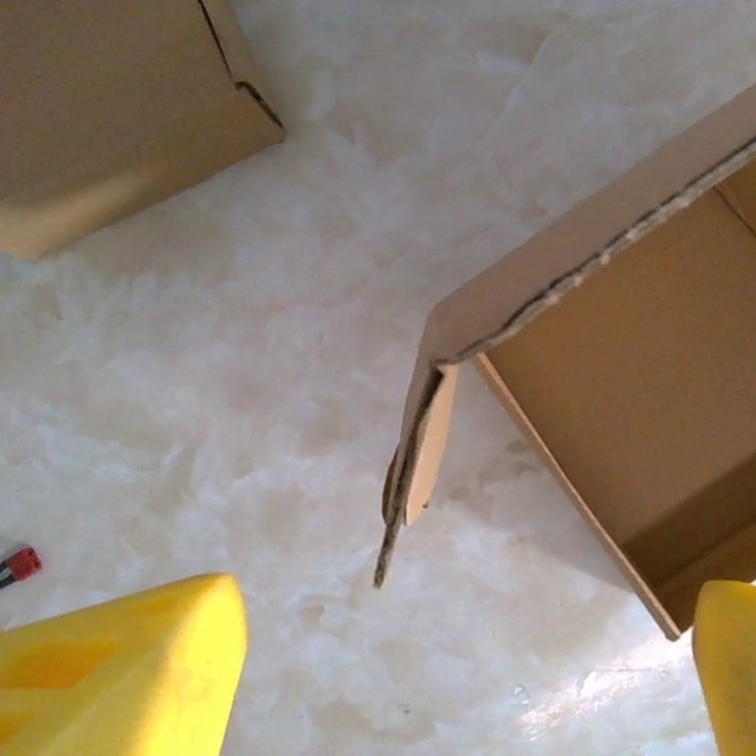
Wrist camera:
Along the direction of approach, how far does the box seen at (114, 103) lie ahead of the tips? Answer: 220 mm.
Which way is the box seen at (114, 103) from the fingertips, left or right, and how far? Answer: Left by 154 mm.
